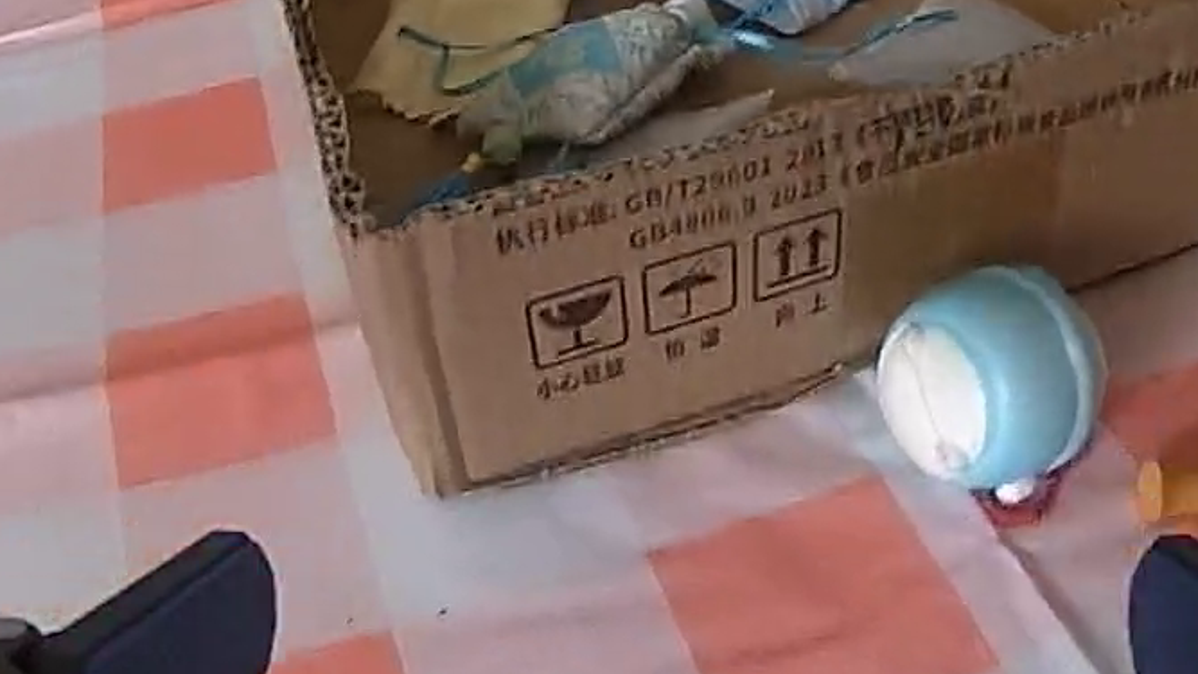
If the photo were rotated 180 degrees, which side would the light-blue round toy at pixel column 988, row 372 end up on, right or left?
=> left
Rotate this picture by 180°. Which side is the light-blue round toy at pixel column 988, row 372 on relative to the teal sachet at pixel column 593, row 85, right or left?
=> left
